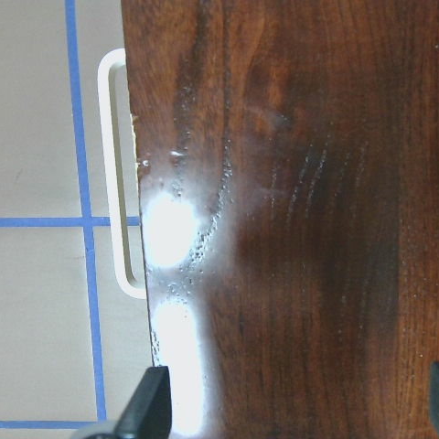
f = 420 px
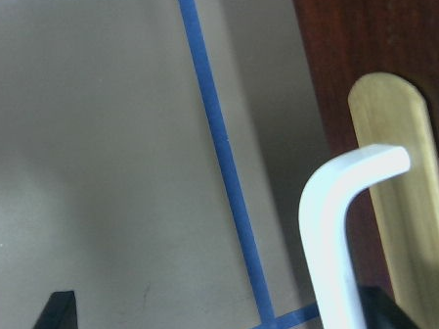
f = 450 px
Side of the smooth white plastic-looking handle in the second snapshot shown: right.
